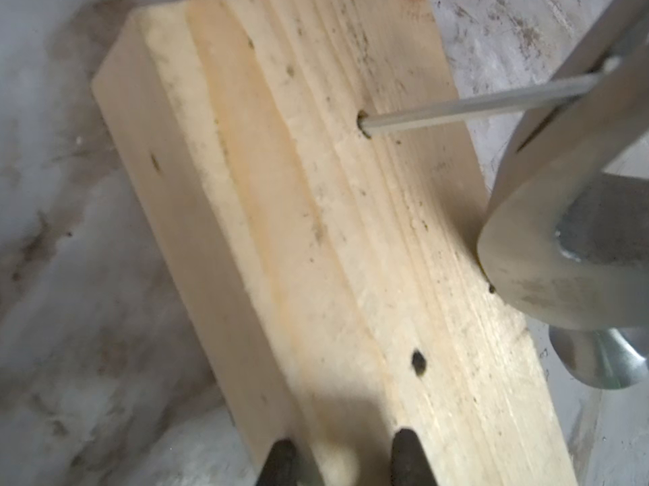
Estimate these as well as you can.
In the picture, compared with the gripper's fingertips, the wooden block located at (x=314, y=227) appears higher.
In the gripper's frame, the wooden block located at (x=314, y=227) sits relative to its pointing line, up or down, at 4.4 centimetres up.
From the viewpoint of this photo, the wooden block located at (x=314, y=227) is 8.9 centimetres away.
